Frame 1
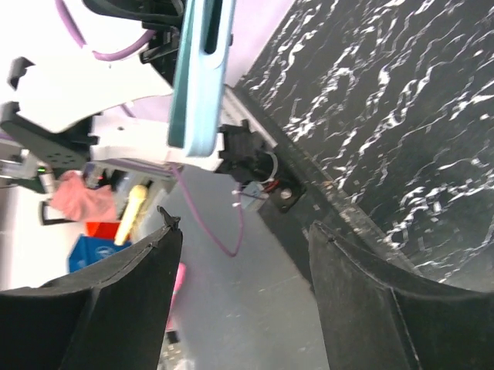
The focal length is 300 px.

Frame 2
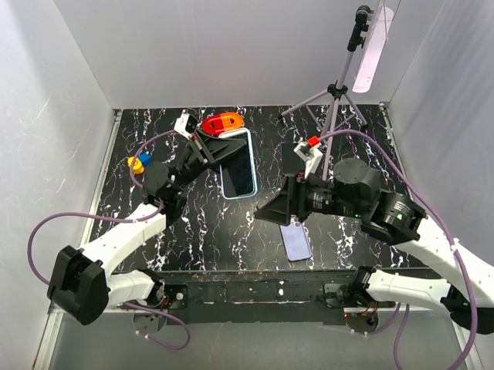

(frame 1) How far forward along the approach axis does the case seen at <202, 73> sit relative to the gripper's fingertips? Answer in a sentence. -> Depth-wise, along the approach, the case seen at <202, 73> lies in front of the fingers by 0.5 inches.
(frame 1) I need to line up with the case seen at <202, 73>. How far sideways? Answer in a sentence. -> To be in line with the case seen at <202, 73>, the fingertips should slide 0.5 inches to the left.
